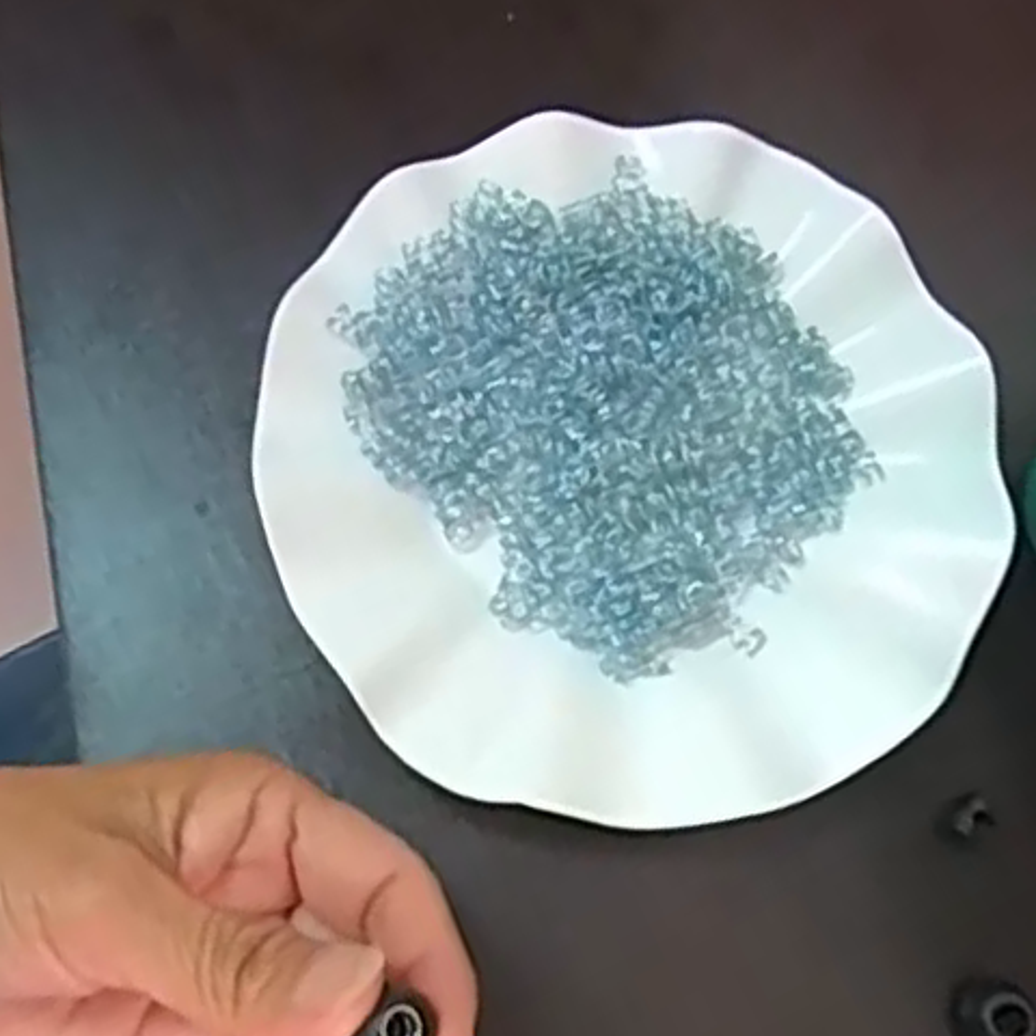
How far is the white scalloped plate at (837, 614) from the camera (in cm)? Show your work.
Edges: (249, 471), (1000, 471)
Physical size ~ 19.6 cm
Apparent size = 1000 - 249 = 751 px
Focal length ~ 1270 px
Distance = focal length * physical size / apparent size = 1270 * 19.6 / 751 = 33.1 cm
